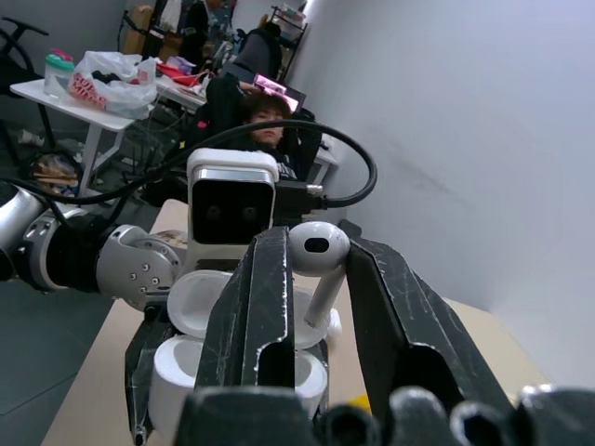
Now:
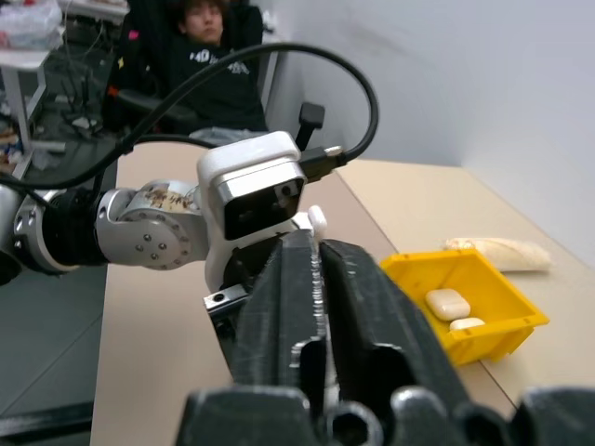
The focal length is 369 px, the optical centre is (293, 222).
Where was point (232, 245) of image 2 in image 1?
moved
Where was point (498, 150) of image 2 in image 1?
[531, 304]
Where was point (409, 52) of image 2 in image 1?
[451, 192]
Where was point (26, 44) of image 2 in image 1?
[118, 110]
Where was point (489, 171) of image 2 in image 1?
[519, 323]
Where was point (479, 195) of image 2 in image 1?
[506, 346]
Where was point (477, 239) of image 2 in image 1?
hidden
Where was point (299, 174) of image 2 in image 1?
moved
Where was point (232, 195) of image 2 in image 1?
moved
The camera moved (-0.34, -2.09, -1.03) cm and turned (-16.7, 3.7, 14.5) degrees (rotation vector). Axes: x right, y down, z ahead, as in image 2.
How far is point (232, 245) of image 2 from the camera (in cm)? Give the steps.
In image 1: it moved, so can't triangulate
Estimated depth ≈ 20.5 cm
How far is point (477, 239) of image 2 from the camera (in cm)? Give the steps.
In image 1: hidden, so can't triangulate
Estimated depth ≈ 56.5 cm
